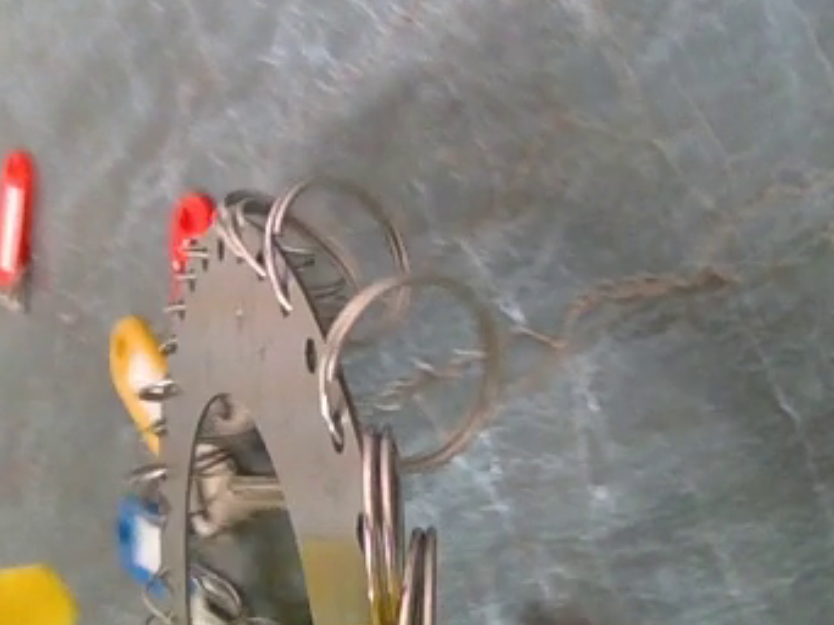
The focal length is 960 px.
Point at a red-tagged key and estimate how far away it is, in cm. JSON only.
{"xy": [18, 177], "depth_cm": 31.4}
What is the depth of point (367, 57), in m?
0.176
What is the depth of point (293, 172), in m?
0.197
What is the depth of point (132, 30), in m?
0.248
